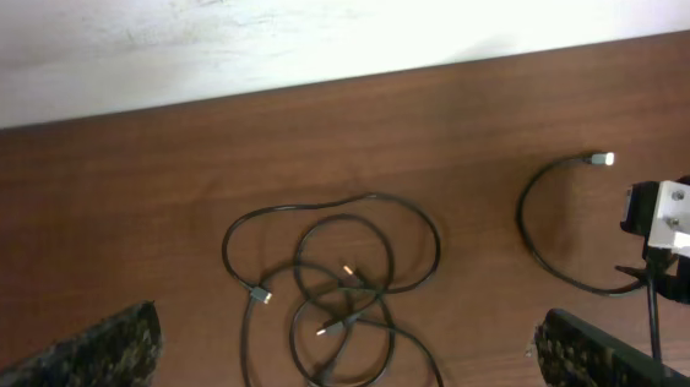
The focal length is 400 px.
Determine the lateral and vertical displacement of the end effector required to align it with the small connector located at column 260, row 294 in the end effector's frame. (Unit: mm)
118 millimetres to the left, 256 millimetres down
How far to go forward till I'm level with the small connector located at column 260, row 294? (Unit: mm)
303 millimetres
